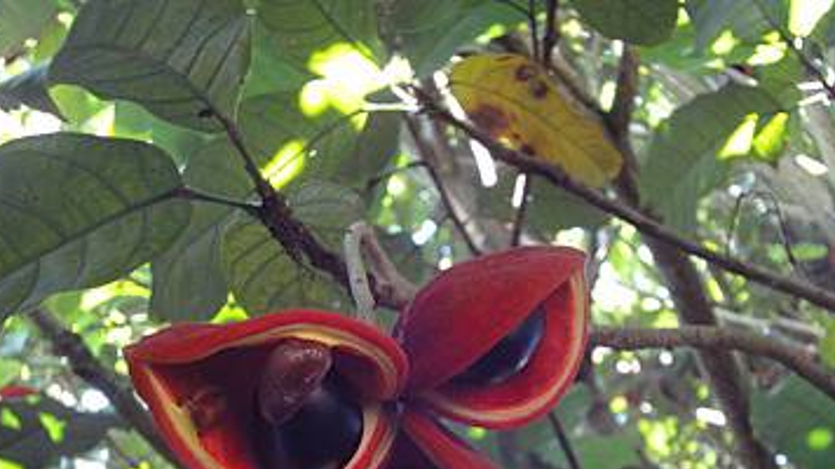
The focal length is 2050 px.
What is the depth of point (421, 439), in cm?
56.2
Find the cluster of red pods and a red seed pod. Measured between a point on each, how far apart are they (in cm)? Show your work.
Cluster of red pods: pixel (385, 449), depth ~ 55.5 cm
Red seed pod: pixel (235, 418), depth ~ 55.1 cm
Offset across the image ~ 4.1 cm
Depth offset = 55.5 - 55.1 = 0.4 cm
Straight-line distance = sqrt(offset across the image**2 + depth offset**2) = sqrt(4.1**2 + 0.4**2) = 4.1 cm
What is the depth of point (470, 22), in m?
0.787
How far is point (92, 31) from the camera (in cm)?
61.7
